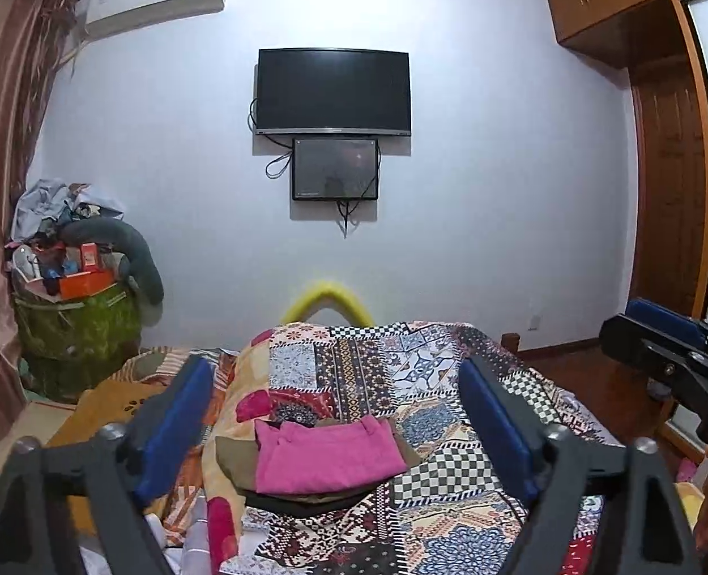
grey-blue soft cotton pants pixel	Grey-blue soft cotton pants not found
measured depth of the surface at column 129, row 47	4 feet
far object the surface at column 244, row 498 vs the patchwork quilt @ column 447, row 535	The surface at column 244, row 498
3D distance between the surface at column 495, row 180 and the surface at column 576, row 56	4 feet
